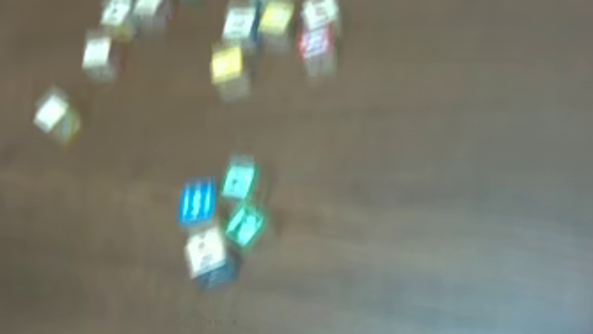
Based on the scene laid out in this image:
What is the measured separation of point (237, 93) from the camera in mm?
573

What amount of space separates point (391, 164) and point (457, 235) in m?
0.083

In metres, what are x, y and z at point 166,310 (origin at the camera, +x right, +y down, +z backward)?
(-0.109, 0.119, -0.476)

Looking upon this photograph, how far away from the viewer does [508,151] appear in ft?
1.544

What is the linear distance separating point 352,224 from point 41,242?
11.82 inches

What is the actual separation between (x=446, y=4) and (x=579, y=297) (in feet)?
0.994

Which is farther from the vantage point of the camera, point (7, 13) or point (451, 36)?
point (7, 13)

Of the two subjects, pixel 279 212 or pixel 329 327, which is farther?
pixel 279 212

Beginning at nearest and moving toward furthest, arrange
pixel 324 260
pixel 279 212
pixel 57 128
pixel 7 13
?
pixel 324 260, pixel 279 212, pixel 57 128, pixel 7 13

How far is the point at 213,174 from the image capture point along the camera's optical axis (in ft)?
1.751

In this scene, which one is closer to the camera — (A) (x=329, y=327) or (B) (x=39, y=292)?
(A) (x=329, y=327)

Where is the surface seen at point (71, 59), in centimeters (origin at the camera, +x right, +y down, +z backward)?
(-26.6, -12.7, -67.1)

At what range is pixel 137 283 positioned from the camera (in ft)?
1.628

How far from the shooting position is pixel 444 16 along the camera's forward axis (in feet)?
1.837

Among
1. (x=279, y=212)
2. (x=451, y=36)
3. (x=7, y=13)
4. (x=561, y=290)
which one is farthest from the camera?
(x=7, y=13)

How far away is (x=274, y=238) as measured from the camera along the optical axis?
1.589ft

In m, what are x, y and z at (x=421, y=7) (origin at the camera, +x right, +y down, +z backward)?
(0.123, -0.157, -0.573)

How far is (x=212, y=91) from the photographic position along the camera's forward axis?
23.17 inches

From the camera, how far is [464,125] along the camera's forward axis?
49.4cm

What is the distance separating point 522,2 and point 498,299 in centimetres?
28.8

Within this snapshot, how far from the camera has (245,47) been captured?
595 mm

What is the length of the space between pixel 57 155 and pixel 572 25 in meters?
0.516

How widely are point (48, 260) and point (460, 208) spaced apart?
14.72 inches
